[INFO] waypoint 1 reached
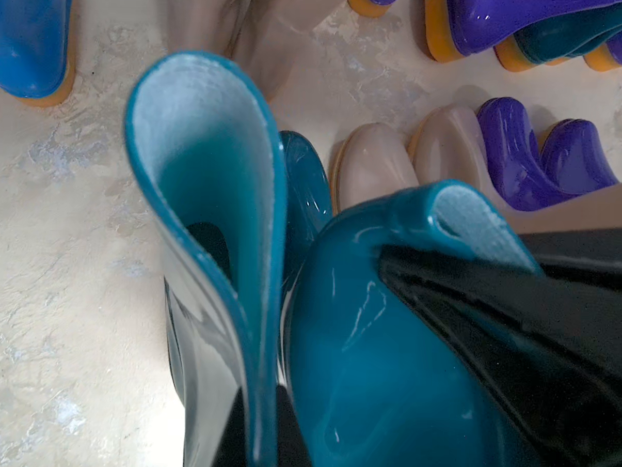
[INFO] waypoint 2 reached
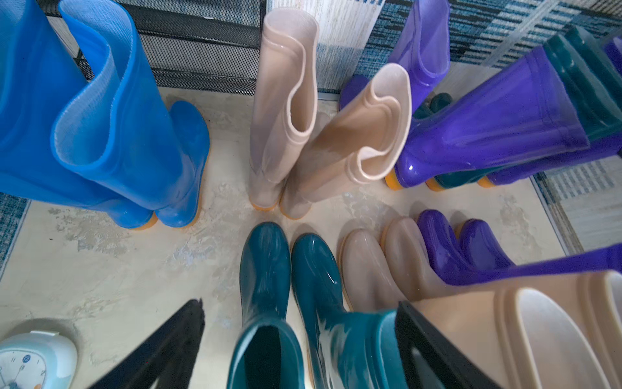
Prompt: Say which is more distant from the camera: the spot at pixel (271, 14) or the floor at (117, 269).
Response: floor at (117, 269)

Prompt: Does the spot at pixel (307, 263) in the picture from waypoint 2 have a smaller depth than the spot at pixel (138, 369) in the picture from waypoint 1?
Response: no

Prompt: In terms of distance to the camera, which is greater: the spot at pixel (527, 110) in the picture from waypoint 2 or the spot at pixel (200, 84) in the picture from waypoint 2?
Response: spot at pixel (200, 84) in the picture from waypoint 2

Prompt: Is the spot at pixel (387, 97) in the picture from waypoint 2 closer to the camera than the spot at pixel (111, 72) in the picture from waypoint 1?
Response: yes

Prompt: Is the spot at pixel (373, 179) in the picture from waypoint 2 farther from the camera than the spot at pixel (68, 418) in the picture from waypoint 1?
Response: no

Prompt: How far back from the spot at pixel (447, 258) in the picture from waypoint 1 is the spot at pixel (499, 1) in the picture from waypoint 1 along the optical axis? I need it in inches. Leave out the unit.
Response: 9.9

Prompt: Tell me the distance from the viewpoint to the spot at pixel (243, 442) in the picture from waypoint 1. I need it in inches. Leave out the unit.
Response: 2.7

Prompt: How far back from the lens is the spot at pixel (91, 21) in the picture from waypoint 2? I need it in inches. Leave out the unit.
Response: 7.2

